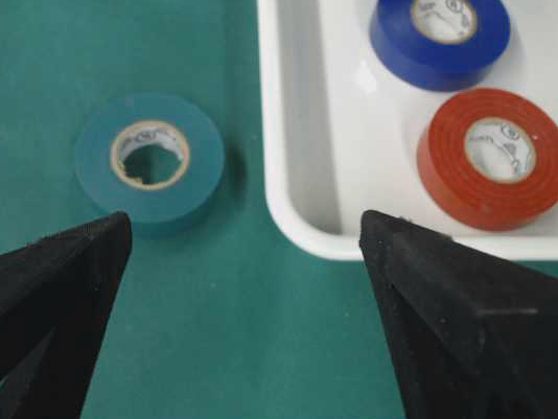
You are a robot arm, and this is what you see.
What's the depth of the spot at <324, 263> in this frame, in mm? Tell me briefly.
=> It's 326 millimetres away.
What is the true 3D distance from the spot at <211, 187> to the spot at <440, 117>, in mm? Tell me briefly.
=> I get 122 millimetres.
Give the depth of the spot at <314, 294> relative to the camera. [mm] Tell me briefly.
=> Close to 319 millimetres.
